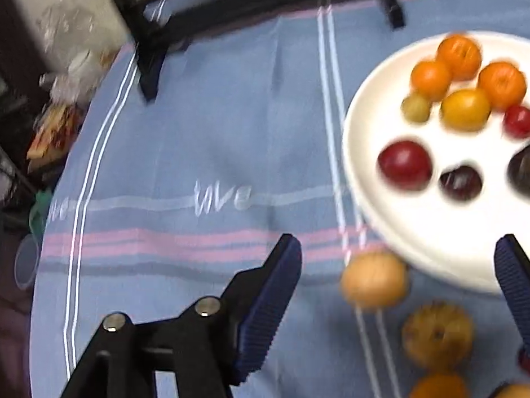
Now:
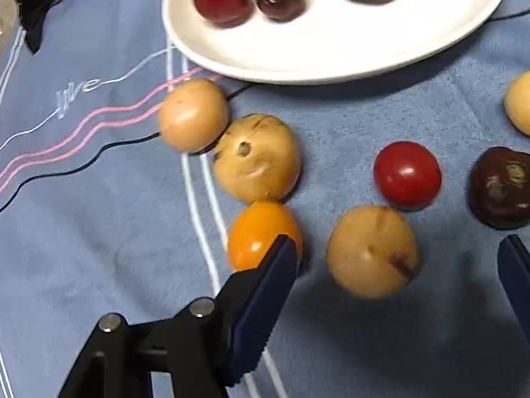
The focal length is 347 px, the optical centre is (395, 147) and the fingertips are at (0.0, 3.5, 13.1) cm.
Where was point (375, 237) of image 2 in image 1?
out of view
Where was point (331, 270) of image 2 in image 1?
out of view
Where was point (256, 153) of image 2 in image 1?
[448, 340]
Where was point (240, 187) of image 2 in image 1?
[429, 360]
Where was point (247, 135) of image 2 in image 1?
[441, 324]
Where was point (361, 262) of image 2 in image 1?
out of view
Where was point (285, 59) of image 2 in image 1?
[464, 251]
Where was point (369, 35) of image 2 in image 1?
out of view
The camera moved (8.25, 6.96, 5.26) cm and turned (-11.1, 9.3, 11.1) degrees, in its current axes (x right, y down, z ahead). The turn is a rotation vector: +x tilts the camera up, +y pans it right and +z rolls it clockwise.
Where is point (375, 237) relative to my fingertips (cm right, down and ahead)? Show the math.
In image 1: out of view, so can't triangulate
Estimated depth ~ 13.6 cm
Right of the camera = (x - centre x) * depth / focal length = (375 - 395) * 13.6 / 347 = -0.8 cm
Down from the camera = (y - centre y) * depth / focal length = (237 - 147) * 13.6 / 347 = 3.5 cm
Offset = (right, down, depth) - fingertips = (-0.8, 3.5, 13.6) - (0.0, 3.5, 13.1) = (-0.8, 0.0, 0.5) cm
Between the fingers? maybe
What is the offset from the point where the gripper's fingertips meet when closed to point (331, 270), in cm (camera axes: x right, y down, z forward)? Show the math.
In image 1: out of view, so can't triangulate
Estimated depth ~ 14.1 cm
Right of the camera ~ -2.8 cm
Down from the camera ~ 5.3 cm
Offset = (right, down, depth) - fingertips = (-2.8, 5.3, 14.1) - (0.0, 3.5, 13.1) = (-2.8, 1.8, 1.0) cm
Between the fingers? no
